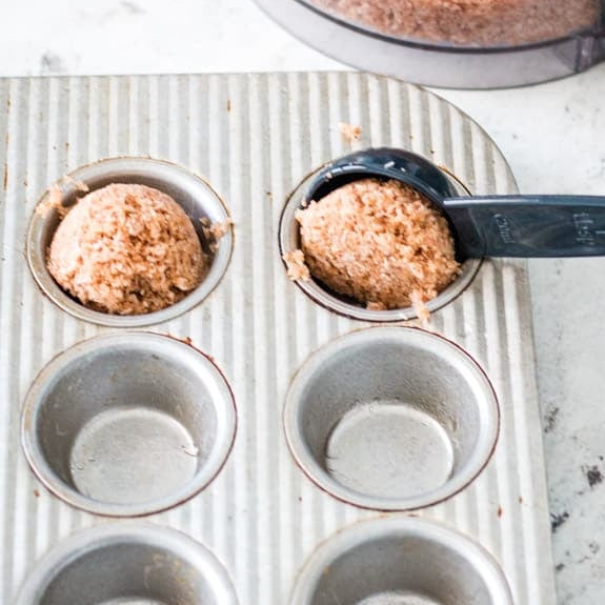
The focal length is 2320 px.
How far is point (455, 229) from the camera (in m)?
0.533
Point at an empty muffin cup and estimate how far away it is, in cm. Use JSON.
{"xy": [128, 424], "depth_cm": 54.1}
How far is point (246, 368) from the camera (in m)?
0.518
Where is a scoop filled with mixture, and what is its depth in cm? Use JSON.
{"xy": [379, 244], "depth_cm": 52.8}
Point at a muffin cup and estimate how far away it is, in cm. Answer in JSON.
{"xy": [391, 419], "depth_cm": 54.3}
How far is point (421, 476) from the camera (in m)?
0.533
